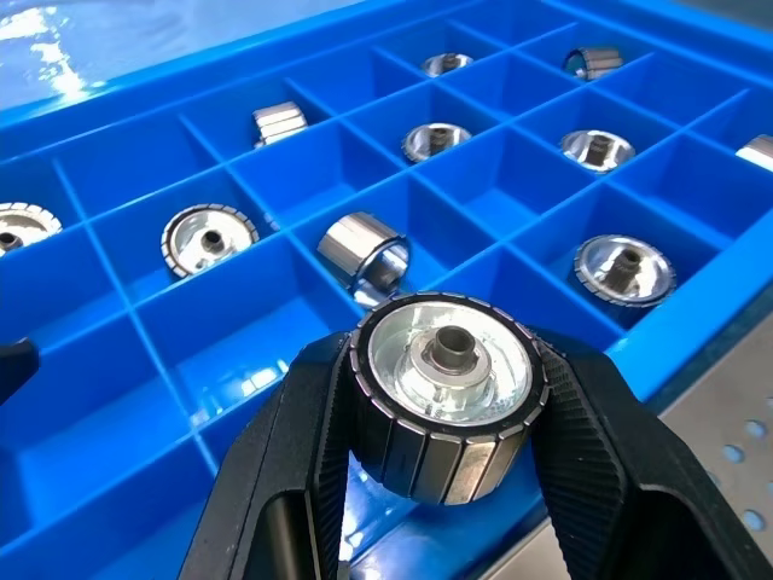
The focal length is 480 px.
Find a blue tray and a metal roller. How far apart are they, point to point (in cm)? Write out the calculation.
Blue tray: pixel (160, 365), depth: about 14.4 cm
Metal roller: pixel (447, 371), depth: about 8.0 cm
Offset across the image: about 7.8 cm
Depth offset = 14.4 - 8.0 = 6.4 cm
Total distance = sqrt(offset across the image^2 + depth offset^2) = sqrt(7.8^2 + 6.4^2) = 10.1 cm
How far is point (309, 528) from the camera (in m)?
0.06
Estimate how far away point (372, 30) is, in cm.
25.1
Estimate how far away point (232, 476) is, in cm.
6.1
